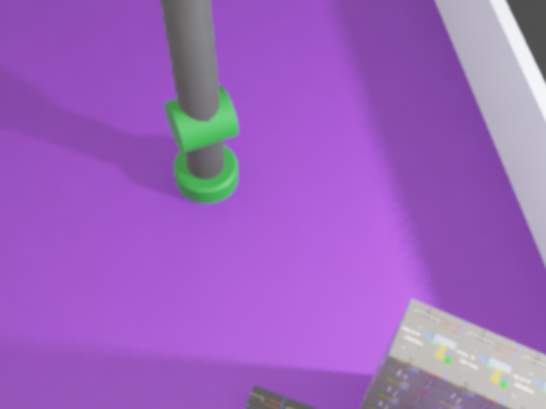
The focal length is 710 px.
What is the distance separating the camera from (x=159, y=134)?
0.98 m

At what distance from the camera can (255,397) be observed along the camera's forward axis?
0.78 metres

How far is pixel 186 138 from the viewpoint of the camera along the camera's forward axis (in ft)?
2.65

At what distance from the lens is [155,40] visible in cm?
107.1
